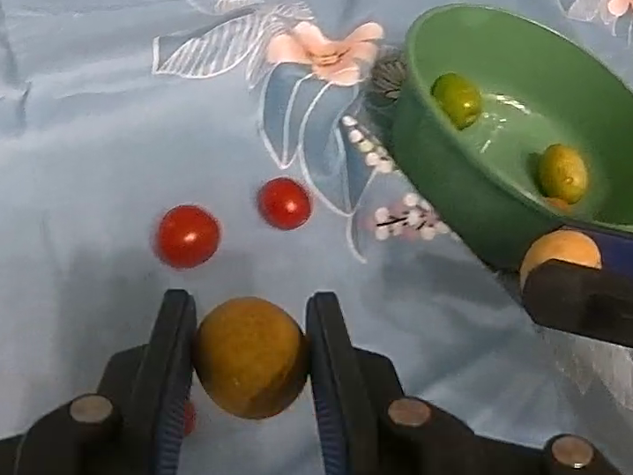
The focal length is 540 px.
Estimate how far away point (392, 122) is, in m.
0.34
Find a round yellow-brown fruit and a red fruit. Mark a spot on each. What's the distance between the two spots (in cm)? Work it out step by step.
Round yellow-brown fruit: at (253, 366), depth ~ 10.3 cm
Red fruit: at (189, 234), depth ~ 26.1 cm
Gap across the image ~ 3.3 cm
Depth gap = 26.1 - 10.3 = 15.8 cm
Total distance = sqrt(gap across the image**2 + depth gap**2) = sqrt(3.3**2 + 15.8**2) = 16.1 cm
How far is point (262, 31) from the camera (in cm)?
36.8
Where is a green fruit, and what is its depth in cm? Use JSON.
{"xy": [454, 91], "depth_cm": 37.3}
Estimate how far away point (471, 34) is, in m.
0.37
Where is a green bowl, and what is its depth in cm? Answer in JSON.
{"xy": [547, 91], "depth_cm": 38.8}
